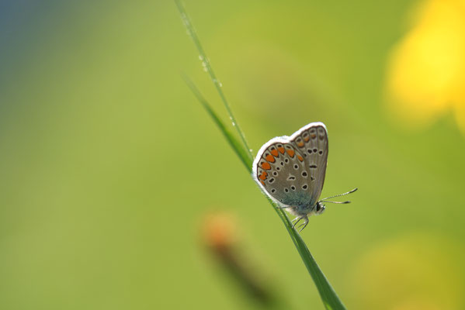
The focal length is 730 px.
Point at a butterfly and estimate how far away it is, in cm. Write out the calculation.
Location: (296, 171)
Edge pixels: (295, 132), (299, 231)
Apparent span = sqrt((299 - 295)^2 + (231 - 132)^2) = 99 px
True span: about 2.1 cm
Depth = focal length * true span / apparent span = 730 * 2.1 / 99 = 15.5 cm
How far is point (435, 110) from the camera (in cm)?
16.7
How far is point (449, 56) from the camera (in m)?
0.165
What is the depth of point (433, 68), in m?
0.169
